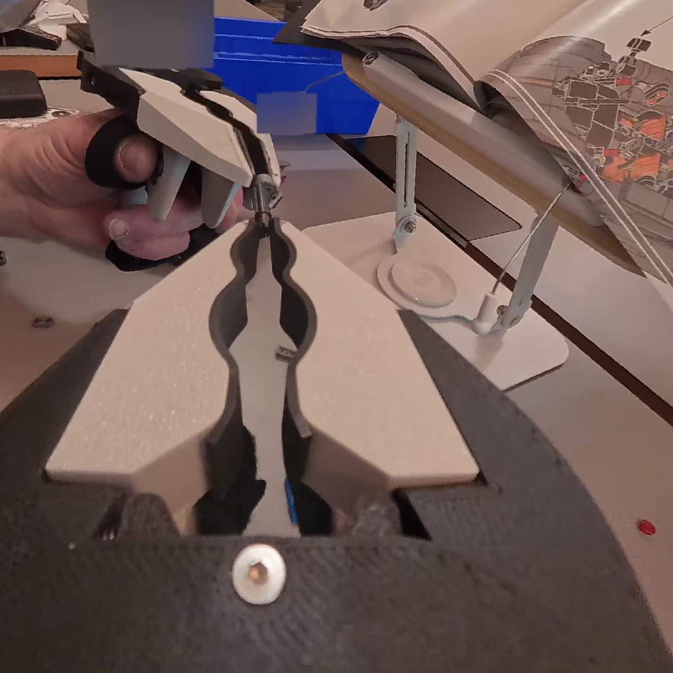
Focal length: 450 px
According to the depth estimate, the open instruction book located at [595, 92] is 21.9 cm from the camera.
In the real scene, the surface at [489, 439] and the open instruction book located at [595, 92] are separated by 21.8 cm, point to point.
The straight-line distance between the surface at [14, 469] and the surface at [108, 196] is 22.8 cm.
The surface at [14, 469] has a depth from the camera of 6.1 cm.
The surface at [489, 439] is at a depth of 7.7 cm.
